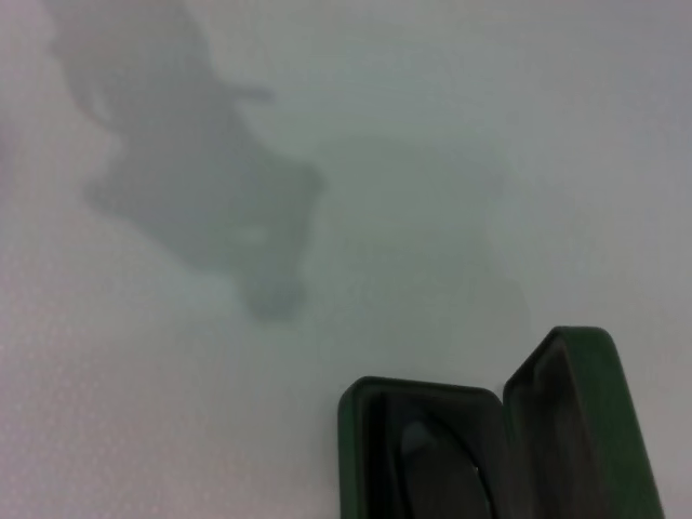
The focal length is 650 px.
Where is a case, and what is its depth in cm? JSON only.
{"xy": [369, 431], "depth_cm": 19.7}
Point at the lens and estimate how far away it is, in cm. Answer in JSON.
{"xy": [429, 467], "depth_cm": 20.1}
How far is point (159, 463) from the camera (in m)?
0.174
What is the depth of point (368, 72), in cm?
28.5
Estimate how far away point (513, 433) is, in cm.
20.8
